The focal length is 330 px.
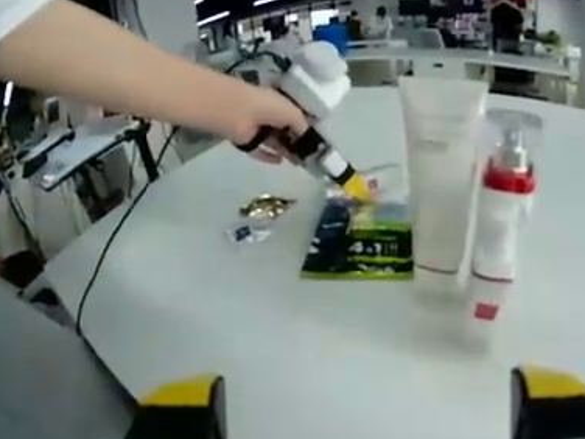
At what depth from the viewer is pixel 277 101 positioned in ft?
1.045

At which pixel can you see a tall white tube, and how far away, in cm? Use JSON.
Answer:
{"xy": [441, 179], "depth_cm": 20.8}

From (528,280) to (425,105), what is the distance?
199 millimetres

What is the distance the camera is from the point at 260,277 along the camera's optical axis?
0.346m

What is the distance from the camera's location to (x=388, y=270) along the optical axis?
30.8 cm

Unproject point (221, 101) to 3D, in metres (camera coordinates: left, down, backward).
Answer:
(0.073, -0.114, -0.302)

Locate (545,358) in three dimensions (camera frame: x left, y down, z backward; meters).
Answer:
(-0.188, 0.109, -0.176)

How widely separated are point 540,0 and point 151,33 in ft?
20.302

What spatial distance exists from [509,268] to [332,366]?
5.93 inches

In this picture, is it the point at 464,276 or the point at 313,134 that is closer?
the point at 464,276

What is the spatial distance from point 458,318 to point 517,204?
115 millimetres

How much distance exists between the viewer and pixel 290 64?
1.086 ft

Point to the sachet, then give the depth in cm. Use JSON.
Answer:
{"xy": [361, 243], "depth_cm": 35.1}

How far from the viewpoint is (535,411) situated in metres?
0.061

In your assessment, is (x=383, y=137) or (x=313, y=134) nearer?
(x=313, y=134)

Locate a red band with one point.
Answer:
(509,181)

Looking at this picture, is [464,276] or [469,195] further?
[464,276]

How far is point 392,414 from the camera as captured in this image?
0.609 feet

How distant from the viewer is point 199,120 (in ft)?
1.001

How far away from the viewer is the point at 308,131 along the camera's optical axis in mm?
342
